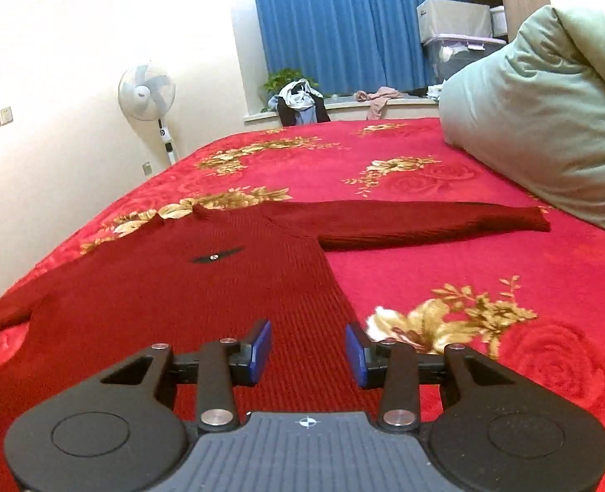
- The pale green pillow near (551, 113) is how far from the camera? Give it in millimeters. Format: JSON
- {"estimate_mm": 417}
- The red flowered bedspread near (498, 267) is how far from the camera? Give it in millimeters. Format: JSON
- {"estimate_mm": 367}
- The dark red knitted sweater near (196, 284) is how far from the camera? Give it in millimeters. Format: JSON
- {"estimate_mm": 411}
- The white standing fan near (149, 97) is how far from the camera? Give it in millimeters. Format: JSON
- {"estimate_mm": 1780}
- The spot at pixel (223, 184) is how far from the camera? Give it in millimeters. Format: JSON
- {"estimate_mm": 856}
